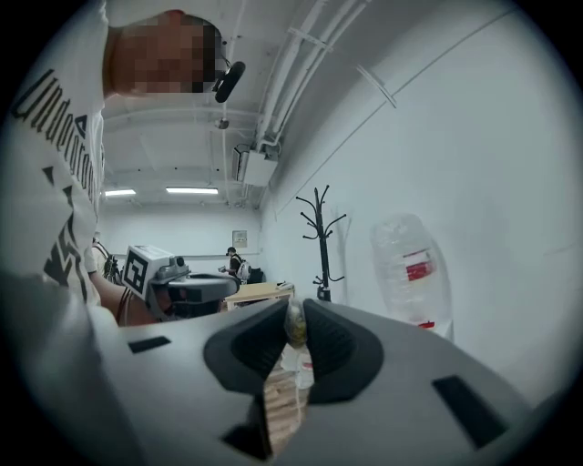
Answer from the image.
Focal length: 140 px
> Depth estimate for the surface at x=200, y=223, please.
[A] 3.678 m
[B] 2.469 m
A
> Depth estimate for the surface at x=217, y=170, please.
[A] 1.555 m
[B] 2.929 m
B
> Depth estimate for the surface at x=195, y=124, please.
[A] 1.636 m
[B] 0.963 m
A
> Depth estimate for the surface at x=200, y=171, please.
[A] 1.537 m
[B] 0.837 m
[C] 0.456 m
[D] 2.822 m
D
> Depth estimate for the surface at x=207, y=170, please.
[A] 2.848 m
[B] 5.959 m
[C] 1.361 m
A
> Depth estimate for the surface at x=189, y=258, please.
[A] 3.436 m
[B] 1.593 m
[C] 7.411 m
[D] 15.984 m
A
